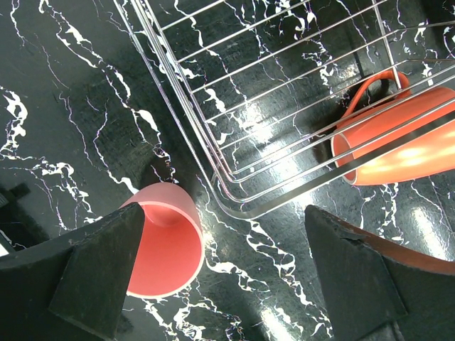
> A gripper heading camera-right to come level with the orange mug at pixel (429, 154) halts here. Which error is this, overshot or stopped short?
Stopped short
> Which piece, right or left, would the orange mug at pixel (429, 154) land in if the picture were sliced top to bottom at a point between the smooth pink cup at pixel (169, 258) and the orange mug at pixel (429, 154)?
Right
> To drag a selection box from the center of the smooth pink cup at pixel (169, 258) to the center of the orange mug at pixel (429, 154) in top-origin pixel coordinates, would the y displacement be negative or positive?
Negative
